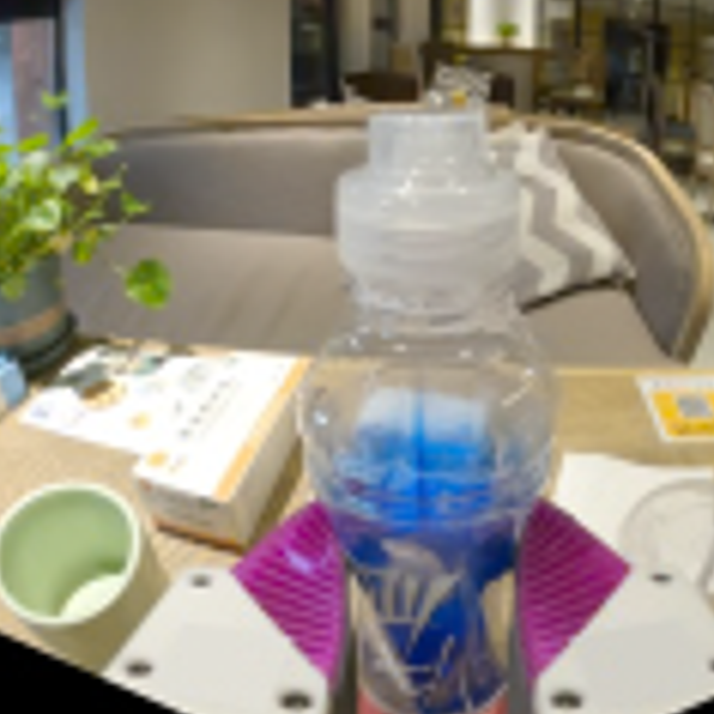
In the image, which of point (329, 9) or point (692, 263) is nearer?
point (692, 263)

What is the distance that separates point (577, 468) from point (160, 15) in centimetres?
238.9

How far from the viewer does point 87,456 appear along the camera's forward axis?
40.8cm

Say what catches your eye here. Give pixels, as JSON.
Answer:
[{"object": "clear plastic water bottle", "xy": [426, 432]}]

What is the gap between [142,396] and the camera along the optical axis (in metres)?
0.481

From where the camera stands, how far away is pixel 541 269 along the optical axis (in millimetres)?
1027

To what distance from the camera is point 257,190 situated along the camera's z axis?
1435 mm

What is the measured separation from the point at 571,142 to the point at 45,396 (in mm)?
1254

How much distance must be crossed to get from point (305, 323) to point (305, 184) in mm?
528

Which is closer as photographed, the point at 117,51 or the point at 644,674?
the point at 644,674

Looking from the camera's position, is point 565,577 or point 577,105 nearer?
point 565,577

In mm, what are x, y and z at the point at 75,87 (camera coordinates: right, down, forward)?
(-1085, -928, 1556)

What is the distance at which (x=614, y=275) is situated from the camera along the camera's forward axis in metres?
1.048

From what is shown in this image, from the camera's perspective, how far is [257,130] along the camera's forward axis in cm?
140.7

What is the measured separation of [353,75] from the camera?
315.9cm

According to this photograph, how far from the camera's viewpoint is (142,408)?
466mm

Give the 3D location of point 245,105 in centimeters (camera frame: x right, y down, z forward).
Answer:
(-68.7, -141.1, 275.8)

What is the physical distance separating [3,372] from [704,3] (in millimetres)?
6991
